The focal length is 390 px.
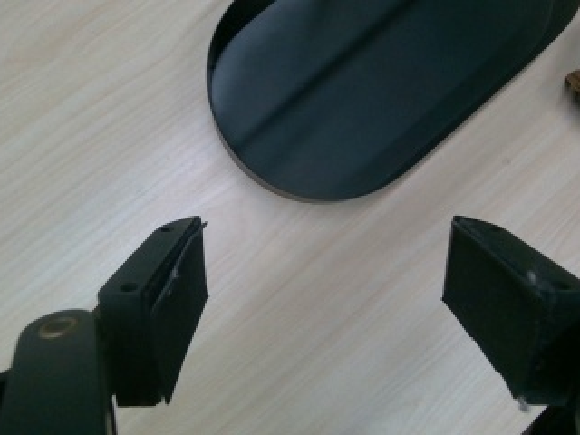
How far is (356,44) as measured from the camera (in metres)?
0.277

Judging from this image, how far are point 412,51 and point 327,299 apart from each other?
0.186m

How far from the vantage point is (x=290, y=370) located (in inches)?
10.27

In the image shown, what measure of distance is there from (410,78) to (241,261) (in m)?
0.176

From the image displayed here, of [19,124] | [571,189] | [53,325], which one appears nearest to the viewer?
[53,325]

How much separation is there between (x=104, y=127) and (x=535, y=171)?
0.306m

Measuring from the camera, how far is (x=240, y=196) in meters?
0.263

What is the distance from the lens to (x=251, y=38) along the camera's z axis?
0.881 ft

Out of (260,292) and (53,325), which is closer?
(53,325)

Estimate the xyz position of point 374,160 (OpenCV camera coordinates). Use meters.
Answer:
(0.059, -0.040, 0.275)

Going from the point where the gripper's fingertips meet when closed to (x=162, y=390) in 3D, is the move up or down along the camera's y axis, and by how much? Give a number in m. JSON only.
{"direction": "down", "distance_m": 0.025}

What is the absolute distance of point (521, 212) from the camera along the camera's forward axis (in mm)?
287

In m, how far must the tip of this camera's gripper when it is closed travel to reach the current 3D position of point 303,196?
0.148

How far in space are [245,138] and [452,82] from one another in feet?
0.510

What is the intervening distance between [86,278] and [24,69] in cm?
14.1

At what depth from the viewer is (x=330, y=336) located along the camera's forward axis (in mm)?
265

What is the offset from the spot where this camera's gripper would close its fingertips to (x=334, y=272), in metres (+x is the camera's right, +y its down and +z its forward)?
(0.021, 0.030, 0.155)

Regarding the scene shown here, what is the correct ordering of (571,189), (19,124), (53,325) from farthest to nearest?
(571,189), (19,124), (53,325)

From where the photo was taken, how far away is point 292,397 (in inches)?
10.24

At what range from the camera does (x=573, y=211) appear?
0.957 feet

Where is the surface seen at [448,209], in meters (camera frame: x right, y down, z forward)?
(0.113, -0.006, 0.280)

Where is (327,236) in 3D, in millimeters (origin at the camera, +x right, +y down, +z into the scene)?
(25, 13, 269)

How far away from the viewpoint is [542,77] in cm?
29.5

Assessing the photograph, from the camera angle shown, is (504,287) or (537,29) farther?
(537,29)

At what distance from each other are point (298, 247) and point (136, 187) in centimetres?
11.3

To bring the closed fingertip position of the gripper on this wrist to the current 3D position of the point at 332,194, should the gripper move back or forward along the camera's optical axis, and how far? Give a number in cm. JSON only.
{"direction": "forward", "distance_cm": 15.7}

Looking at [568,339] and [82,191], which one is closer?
[568,339]
